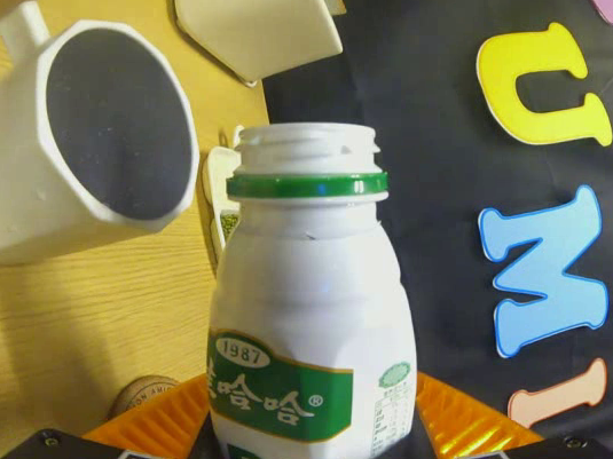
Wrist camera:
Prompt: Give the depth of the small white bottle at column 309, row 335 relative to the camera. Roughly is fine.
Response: 8 centimeters

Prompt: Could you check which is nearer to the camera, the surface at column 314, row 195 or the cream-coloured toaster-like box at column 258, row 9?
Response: the surface at column 314, row 195

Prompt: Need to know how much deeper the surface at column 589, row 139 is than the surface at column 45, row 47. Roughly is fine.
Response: 56 centimeters

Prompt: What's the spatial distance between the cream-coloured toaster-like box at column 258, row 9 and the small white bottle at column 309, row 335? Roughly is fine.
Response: 47 centimeters

